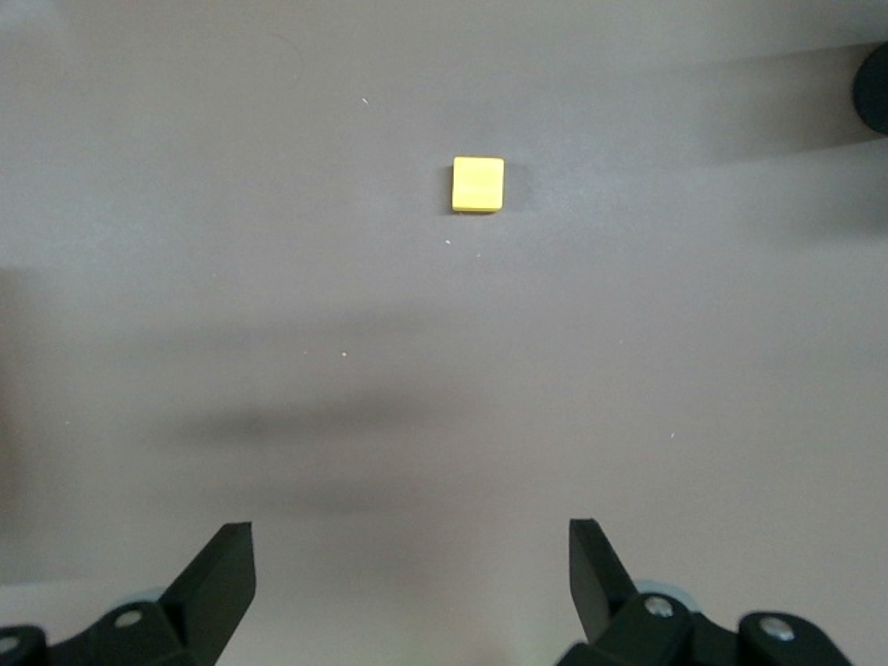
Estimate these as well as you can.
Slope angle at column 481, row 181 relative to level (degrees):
2
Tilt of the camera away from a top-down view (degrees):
10
